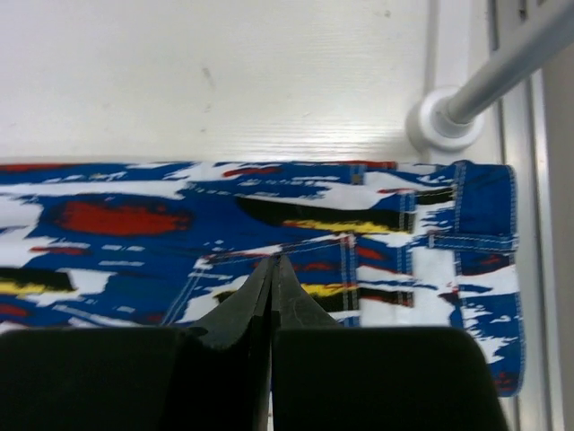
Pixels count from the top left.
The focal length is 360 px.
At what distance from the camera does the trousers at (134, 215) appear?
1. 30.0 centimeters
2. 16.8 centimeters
1
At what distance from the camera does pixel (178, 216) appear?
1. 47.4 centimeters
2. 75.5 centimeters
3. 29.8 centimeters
3
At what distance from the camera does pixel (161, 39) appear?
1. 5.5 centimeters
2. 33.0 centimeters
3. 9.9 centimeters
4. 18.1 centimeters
2
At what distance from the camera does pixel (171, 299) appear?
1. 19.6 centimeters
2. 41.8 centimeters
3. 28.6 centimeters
3
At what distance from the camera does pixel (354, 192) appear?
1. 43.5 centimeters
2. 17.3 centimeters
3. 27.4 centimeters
3
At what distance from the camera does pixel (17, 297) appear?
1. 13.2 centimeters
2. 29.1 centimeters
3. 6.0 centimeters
2
